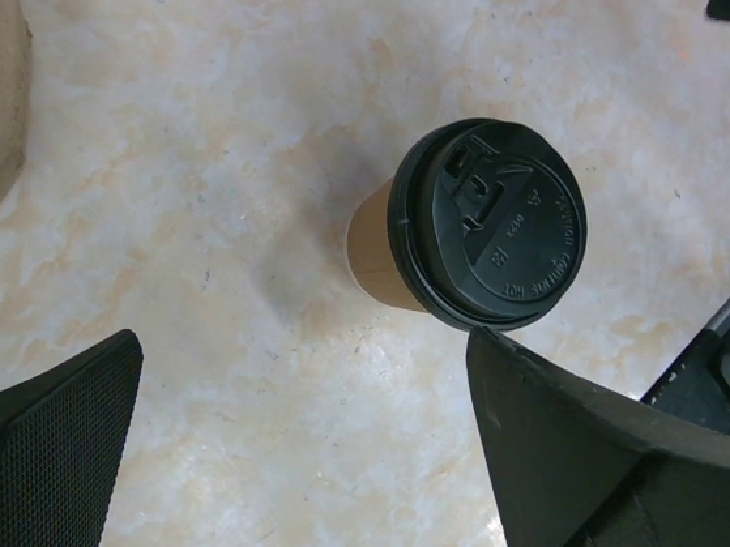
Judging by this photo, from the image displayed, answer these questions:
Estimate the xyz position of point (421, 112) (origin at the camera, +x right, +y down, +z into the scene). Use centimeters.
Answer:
(3.2, -9.5, 33.9)

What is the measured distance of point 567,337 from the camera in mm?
370

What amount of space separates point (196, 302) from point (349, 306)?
8.3cm

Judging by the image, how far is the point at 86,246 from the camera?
0.255 meters

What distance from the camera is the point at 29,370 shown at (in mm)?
240

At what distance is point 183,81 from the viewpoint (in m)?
0.280

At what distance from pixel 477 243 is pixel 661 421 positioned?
13.7cm

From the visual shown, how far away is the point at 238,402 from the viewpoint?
0.280 metres

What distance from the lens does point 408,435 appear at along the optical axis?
31.8 centimetres

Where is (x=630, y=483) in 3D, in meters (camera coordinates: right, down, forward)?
(0.035, 0.028, 0.080)

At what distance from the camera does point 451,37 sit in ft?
1.157

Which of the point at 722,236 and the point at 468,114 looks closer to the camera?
the point at 468,114

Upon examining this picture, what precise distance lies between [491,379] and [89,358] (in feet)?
0.292

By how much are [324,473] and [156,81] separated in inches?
8.66

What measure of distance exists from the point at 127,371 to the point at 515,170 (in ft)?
0.557

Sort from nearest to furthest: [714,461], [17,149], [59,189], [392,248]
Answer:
[714,461] < [17,149] < [392,248] < [59,189]

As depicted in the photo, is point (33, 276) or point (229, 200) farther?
point (229, 200)

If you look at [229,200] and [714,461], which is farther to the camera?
[229,200]

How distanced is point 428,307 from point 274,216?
4.29 inches

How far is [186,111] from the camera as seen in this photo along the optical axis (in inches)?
11.02

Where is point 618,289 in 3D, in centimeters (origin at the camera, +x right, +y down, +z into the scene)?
(16.5, 1.0, 39.1)

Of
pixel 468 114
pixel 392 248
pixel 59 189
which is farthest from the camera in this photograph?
pixel 468 114

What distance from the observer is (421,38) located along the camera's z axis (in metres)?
0.343
